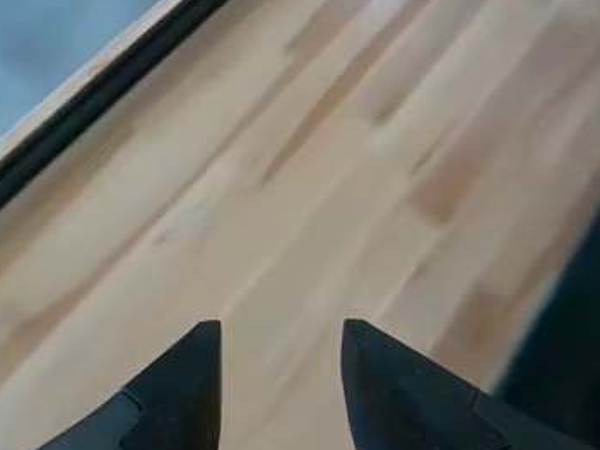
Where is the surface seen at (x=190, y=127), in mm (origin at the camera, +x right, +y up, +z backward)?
(-92, 81, -460)

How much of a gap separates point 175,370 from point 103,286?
345mm

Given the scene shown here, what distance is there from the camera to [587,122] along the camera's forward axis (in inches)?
21.60

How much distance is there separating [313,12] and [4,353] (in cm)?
39.8

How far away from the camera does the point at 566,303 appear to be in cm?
47.0

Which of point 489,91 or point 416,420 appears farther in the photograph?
point 489,91

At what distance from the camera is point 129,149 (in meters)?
0.440

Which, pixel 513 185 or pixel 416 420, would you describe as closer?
pixel 416 420

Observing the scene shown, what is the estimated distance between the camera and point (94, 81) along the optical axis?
439 millimetres

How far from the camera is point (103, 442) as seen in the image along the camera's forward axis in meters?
0.057

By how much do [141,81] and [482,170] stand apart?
12.02 inches

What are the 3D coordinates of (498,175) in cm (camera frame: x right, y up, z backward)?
(17.1, 4.3, -50.6)

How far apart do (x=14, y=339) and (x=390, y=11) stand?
1.455ft

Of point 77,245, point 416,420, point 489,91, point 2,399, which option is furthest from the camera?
point 489,91

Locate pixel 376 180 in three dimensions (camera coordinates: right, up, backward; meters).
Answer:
(0.063, 0.037, -0.478)

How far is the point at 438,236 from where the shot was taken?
1.546 ft

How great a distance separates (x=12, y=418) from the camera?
1.152 ft

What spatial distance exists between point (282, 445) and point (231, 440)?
3.6 centimetres

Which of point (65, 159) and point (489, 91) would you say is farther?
point (489, 91)

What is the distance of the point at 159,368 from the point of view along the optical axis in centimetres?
7.9

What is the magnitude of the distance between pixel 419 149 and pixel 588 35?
23.8 cm

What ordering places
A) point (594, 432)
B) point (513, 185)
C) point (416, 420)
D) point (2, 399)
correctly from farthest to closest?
point (513, 185)
point (594, 432)
point (2, 399)
point (416, 420)

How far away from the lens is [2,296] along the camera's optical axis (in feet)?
1.240
